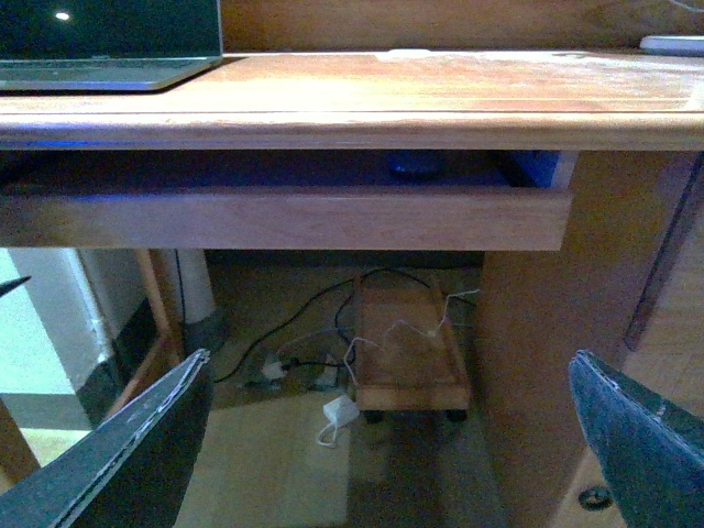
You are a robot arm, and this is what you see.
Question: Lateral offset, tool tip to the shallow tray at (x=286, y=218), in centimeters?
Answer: 6.1cm left to line up with the shallow tray at (x=286, y=218).

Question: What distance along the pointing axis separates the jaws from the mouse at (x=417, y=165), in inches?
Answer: It's 10.6in.

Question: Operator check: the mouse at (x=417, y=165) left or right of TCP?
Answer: Right, judging by the image.

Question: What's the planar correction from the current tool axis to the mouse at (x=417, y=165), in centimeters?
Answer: To center the mouse at (x=417, y=165) on the tool axis, the gripper moves 4.3cm right and 3.4cm down.

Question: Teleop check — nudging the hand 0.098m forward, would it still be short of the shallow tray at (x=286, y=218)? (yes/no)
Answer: yes

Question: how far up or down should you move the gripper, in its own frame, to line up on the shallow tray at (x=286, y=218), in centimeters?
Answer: The up/down move of the end effector in its own frame that lines it up with the shallow tray at (x=286, y=218) is 6.9cm down.

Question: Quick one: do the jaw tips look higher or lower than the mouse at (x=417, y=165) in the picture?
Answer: The jaw tips are lower in the picture.

